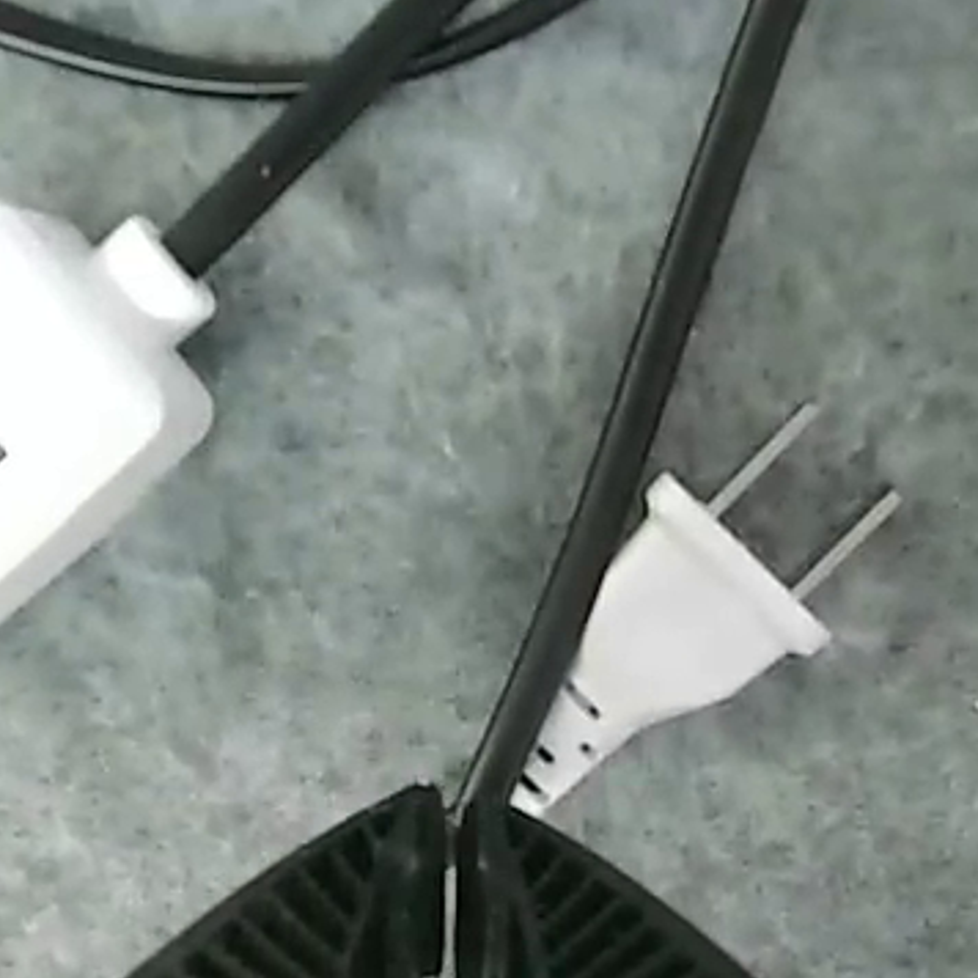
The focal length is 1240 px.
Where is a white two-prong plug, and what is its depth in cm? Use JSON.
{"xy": [701, 619], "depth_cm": 12.9}
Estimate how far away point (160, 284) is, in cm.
12.4
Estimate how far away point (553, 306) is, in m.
0.134
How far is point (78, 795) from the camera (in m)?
0.148
